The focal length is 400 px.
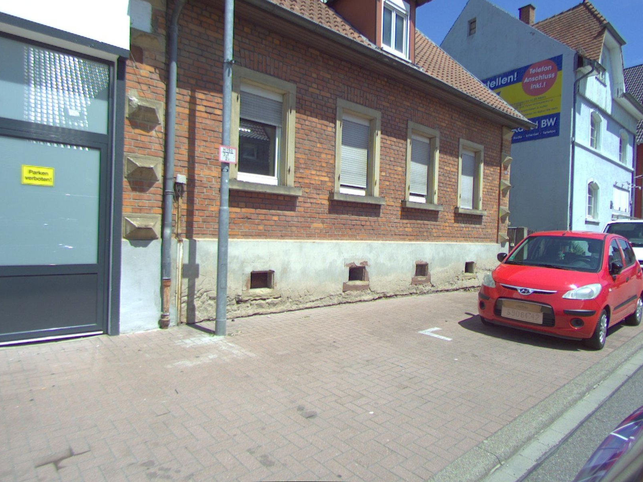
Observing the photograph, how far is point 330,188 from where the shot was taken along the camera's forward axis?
285 inches

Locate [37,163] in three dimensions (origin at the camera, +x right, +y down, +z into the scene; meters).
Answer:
(-3.19, -0.84, 4.34)

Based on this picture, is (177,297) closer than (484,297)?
Yes

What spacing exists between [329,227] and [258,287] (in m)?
1.76

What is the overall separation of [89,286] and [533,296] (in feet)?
18.8

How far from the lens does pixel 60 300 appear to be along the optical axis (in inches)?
178

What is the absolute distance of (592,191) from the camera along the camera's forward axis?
18.0 m

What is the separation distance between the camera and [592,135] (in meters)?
17.3

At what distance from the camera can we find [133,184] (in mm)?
4993

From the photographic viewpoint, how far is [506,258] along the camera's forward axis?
6.68 meters

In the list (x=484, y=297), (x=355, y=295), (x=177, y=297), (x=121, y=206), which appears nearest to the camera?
(x=121, y=206)

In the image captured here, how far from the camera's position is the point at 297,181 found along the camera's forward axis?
6754 millimetres

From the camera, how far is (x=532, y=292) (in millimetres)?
5610

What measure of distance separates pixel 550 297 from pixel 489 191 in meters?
6.25

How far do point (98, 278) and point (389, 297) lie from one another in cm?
551

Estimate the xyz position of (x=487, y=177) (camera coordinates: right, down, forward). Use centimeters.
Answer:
(449, -166, 1104)

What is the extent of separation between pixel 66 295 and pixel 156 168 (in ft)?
5.96

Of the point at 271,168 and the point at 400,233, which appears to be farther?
the point at 400,233

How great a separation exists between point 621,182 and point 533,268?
18020 mm

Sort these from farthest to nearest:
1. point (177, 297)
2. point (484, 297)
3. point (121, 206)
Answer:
point (484, 297) → point (177, 297) → point (121, 206)

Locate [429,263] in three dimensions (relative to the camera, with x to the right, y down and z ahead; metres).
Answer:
(2.45, 0.50, 9.23)

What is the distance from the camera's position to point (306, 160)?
687 centimetres

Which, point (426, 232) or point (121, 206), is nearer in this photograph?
point (121, 206)
